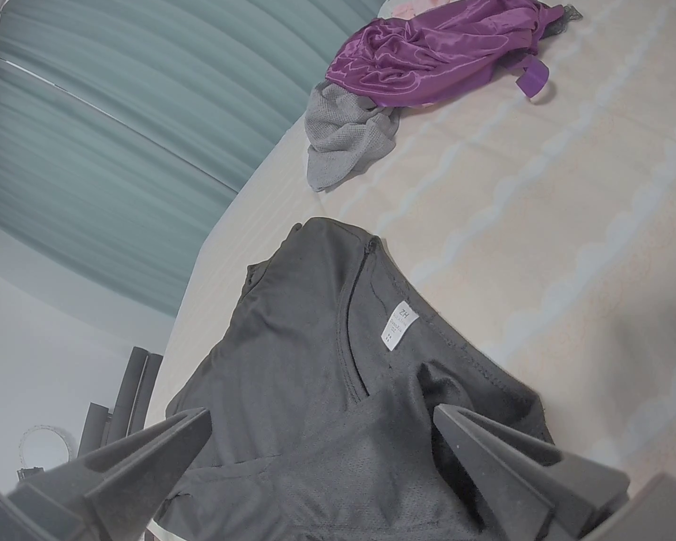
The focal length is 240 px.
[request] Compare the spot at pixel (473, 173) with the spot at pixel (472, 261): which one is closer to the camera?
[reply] spot at pixel (472, 261)
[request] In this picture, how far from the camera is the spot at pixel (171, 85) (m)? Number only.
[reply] 1.031
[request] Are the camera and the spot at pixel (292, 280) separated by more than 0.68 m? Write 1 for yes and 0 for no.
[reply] 0
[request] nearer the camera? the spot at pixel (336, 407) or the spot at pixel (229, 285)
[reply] spot at pixel (336, 407)
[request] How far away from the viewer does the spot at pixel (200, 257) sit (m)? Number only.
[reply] 1.273
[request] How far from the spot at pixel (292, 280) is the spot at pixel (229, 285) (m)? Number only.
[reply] 0.293
